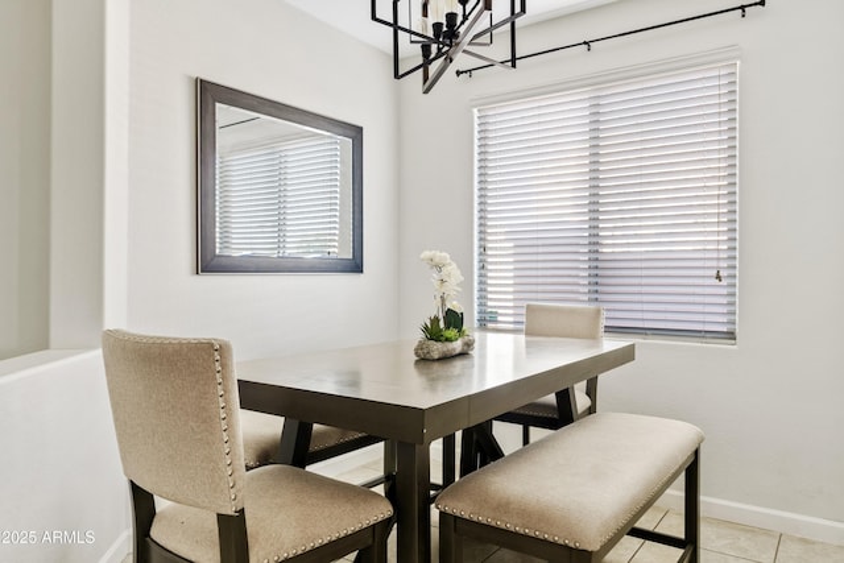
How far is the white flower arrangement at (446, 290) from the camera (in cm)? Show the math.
Endpoints: (442, 251), (444, 342)
Actual size: about 32.7 cm
Size in pixels = sqrt((444 - 442)^2 + (342 - 251)^2) = 91 px
Focal length: about 600 px
Distance = focal length * actual size / size in pixels = 600 * 32.7 / 91 = 215.6 cm
